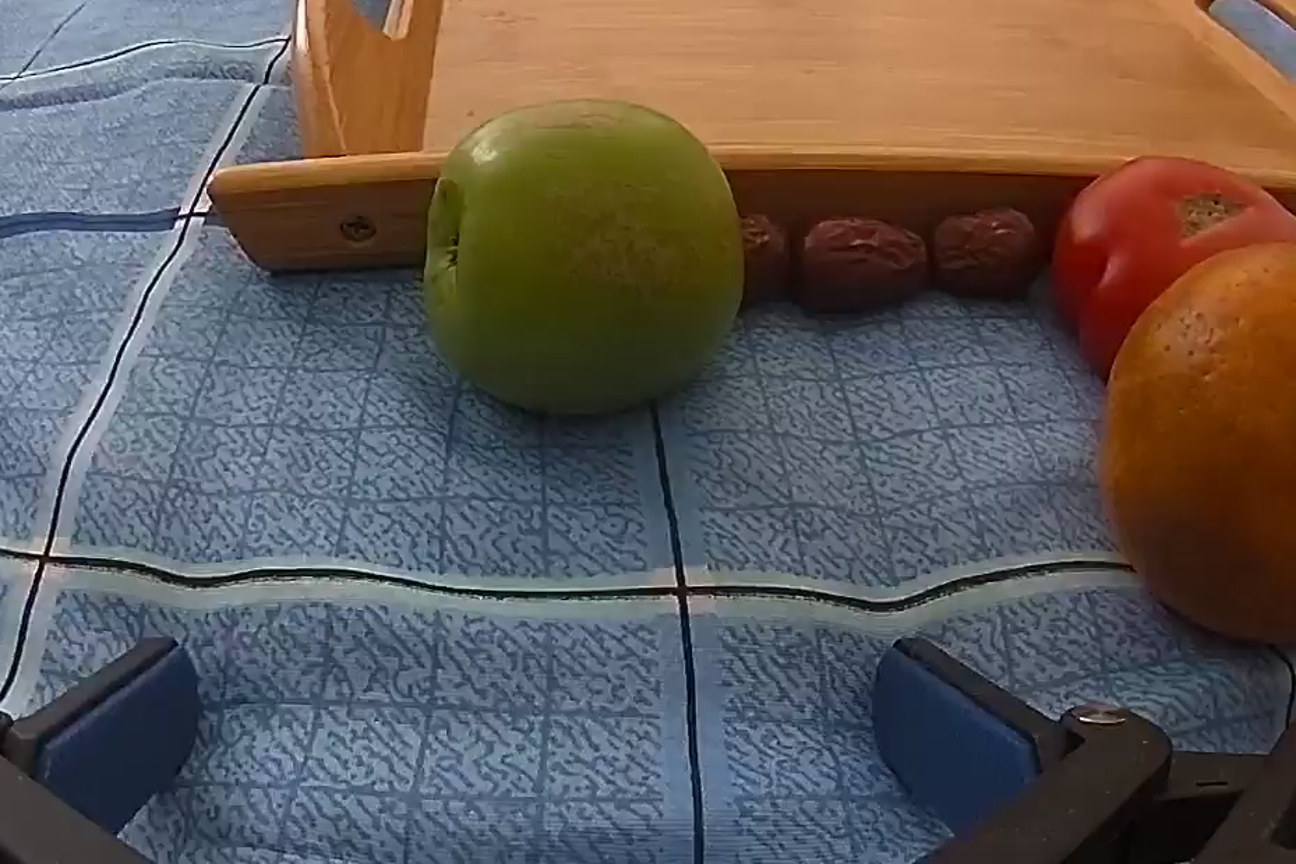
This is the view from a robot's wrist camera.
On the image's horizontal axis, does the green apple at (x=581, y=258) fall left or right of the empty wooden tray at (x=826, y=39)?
left

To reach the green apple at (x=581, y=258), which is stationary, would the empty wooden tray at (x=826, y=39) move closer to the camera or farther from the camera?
closer

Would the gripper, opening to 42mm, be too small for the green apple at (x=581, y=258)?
yep

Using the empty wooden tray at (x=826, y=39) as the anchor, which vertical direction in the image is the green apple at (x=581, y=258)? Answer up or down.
down

